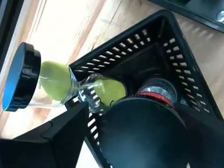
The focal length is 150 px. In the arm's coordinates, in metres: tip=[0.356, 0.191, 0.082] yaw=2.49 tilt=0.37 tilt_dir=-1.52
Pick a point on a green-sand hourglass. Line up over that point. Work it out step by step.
Green-sand hourglass: pixel (56, 83)
Going straight down, the gripper lands at: (131, 112)
Error right in the image ~ -0.043 m
Error up in the image ~ 0.021 m
Image right, in the arm's axes = (cos(yaw), sin(yaw)) = (cos(2.49), sin(2.49)) = (-0.795, 0.606)
Image up, in the arm's axes = (-sin(yaw), cos(yaw)) = (-0.606, -0.795)
Move = error right * image right + error up * image up = -0.043 * (-0.795, 0.606) + 0.021 * (-0.606, -0.795) = (0.021, -0.043) m
Target = tip + move = (0.356, 0.191) + (0.021, -0.043) = (0.377, 0.148) m
Distance to move = sqrt(0.021**2 + (-0.043)**2) = 0.048 m
Lined up to begin with (within 0.02 m)? 0.048 >= 0.02, so no
